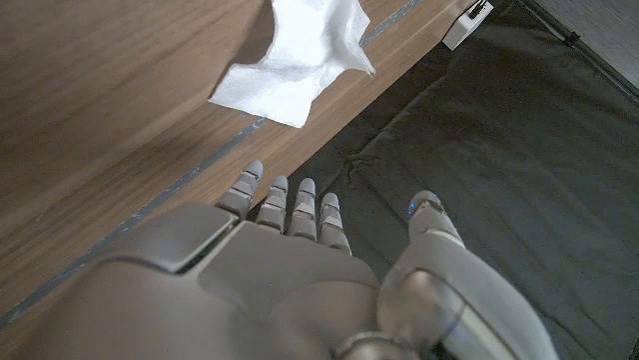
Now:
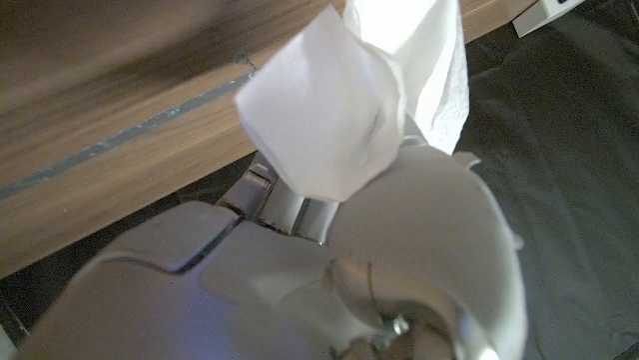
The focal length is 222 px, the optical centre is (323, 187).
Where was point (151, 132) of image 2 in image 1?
[175, 196]
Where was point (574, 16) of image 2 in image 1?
[486, 25]
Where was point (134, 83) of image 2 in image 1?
[168, 147]
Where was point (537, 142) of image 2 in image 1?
[500, 123]
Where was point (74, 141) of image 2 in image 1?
[113, 217]
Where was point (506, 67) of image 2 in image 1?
[451, 74]
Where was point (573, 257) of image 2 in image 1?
[574, 212]
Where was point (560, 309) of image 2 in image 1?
[586, 266]
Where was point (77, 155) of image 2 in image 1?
[112, 233]
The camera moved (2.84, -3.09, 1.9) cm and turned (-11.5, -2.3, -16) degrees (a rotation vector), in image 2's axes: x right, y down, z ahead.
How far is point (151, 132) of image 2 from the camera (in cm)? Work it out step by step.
In image 1: (175, 196)
Lens distortion: small
Without the rotation = (175, 196) rotated by (11.5, 2.3, 16) degrees = (193, 112)
Parallax in x = 193 − 151 = 42 px
Pixels from centre = 193 − 323 = -130 px
Depth = (focal length × move right − pixels from centre × move ahead) ÷ parallax = (222 × 2.84 − (-130) × 1.9) ÷ 42 = (630.48 − (-247)) ÷ 42 = 877.48 ÷ 42 = 20.9 cm
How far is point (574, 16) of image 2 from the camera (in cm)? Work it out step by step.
In image 1: (486, 25)
Lens distortion: small, but non-square pixels can throw off triangulation
Depth ≈ 52.2 cm
